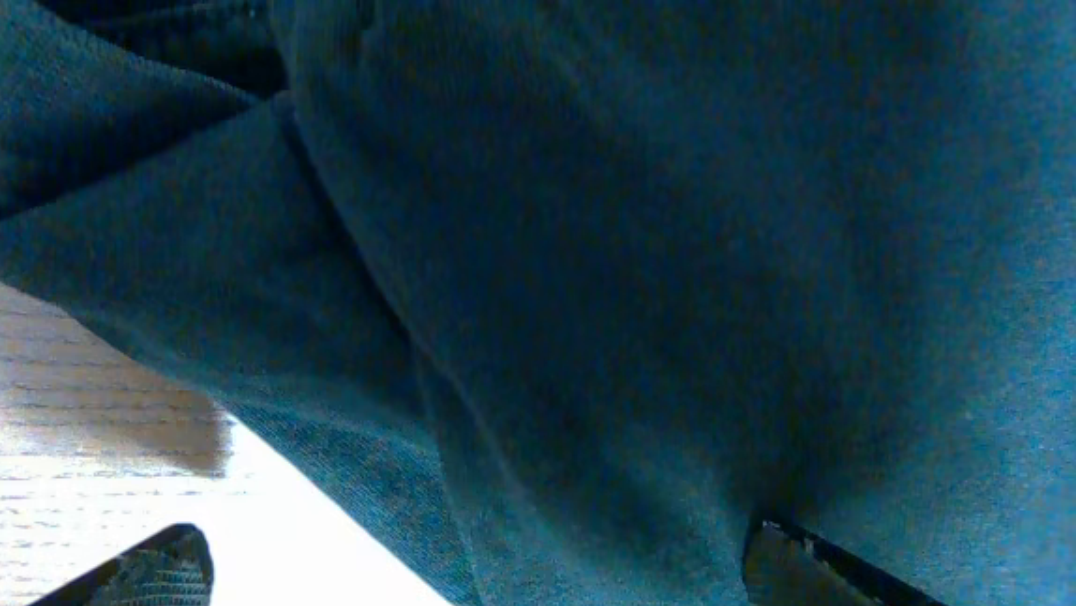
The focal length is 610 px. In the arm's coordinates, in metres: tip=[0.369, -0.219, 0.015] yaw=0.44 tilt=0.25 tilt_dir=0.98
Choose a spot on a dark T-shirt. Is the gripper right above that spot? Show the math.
Dark T-shirt: pixel (608, 263)
Spot straight below the gripper: (465, 527)
Offset right in the picture ≈ 0.021 m
Offset up in the picture ≈ 0.044 m
Picture right, in the arm's axes = (cos(yaw), sin(yaw)) = (cos(0.44), sin(0.44)) = (0.905, 0.426)
Picture up, in the arm's axes = (-sin(yaw), cos(yaw)) = (-0.426, 0.905)
Move = offset right × picture right + offset up × picture up = 0.021 × (0.905, 0.426) + 0.044 × (-0.426, 0.905) = (0.000, 0.049) m
Target = tip + move = (0.369, -0.219) + (0.000, 0.049) = (0.369, -0.170) m
Length of the move = √(0.000² + 0.049²) = 0.049 m
Lined up (within 0.02 m)? 0.049 ≥ 0.02, so no
